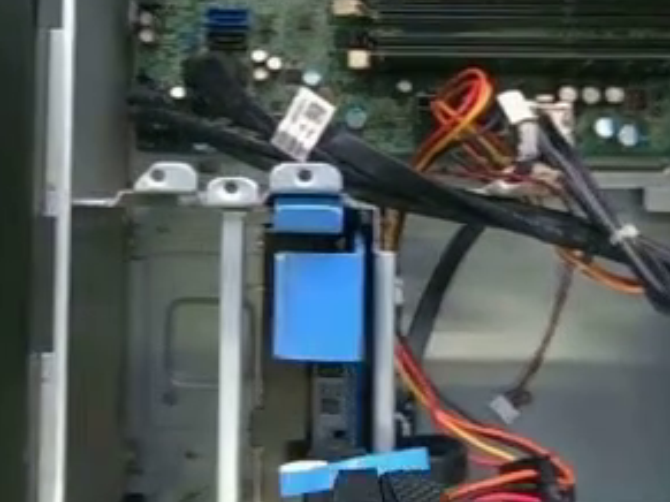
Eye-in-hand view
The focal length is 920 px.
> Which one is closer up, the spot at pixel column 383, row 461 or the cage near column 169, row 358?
The spot at pixel column 383, row 461
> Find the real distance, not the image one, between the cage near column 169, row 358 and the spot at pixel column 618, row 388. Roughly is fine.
0.19 m
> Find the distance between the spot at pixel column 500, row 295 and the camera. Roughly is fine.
0.38 m
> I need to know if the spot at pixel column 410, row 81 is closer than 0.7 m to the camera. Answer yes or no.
Yes
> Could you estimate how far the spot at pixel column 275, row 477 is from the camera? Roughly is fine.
0.23 m
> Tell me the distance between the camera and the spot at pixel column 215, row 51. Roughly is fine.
0.36 m
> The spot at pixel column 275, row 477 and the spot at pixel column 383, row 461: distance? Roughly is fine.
0.03 m
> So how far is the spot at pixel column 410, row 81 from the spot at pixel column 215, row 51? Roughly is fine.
0.08 m
